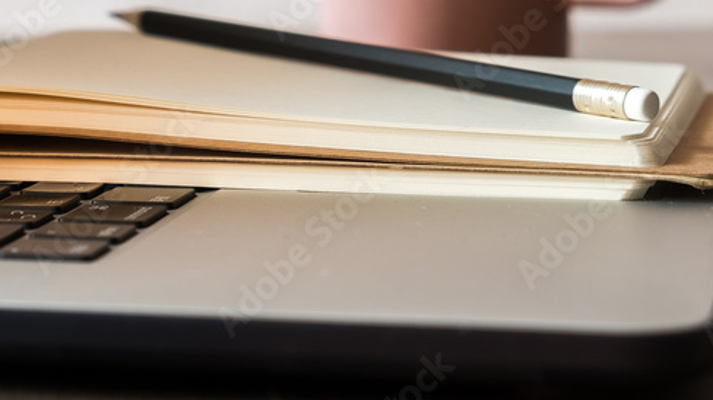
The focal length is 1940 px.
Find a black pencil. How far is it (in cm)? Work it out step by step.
Pixel: (406, 66)
Edge pixels: (113, 13), (656, 105)
Size in the image = sqrt((656 - 113)**2 + (105 - 13)**2) = 551 px
True size ~ 11.9 cm
Depth = focal length * true size / size in the image = 1940 * 11.9 / 551 = 41.9 cm
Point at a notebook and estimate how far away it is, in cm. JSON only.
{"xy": [266, 126], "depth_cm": 38.2}
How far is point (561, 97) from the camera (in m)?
0.39
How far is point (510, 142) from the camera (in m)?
0.37
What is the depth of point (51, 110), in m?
0.39
